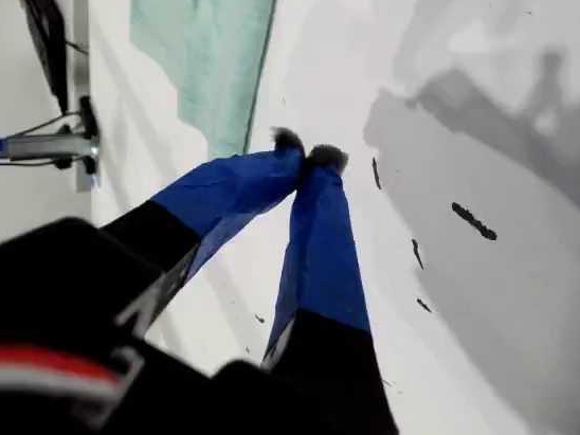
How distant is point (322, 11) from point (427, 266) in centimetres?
12.9

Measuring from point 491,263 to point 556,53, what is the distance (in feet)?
0.243

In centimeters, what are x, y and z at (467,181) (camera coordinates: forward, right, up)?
(19.1, 6.6, 1.3)

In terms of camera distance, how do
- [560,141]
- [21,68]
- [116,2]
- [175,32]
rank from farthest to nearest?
[21,68] > [116,2] > [175,32] > [560,141]

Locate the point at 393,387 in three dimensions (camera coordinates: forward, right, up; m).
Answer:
(0.250, 0.049, -0.082)

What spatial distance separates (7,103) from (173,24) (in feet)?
2.219

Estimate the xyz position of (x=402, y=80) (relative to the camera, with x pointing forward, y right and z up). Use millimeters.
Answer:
(210, 46, 56)

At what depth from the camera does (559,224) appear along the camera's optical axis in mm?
164

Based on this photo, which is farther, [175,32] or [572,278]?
[175,32]

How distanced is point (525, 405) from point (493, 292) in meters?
0.041

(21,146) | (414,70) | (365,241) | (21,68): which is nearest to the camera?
(414,70)

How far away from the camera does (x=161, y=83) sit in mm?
444

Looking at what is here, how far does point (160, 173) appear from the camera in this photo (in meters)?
0.488

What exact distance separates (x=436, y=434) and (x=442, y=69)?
0.155 m

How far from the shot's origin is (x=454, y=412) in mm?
217

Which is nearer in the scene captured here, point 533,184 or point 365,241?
point 533,184

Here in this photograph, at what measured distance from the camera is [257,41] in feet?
0.943

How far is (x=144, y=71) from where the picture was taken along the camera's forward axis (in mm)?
477

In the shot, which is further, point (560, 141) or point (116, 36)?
point (116, 36)

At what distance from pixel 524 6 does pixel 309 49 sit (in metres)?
0.118

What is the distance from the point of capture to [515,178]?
6.86 inches

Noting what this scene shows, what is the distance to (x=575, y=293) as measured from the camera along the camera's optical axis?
16.4 cm

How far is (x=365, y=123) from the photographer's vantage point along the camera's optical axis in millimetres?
233
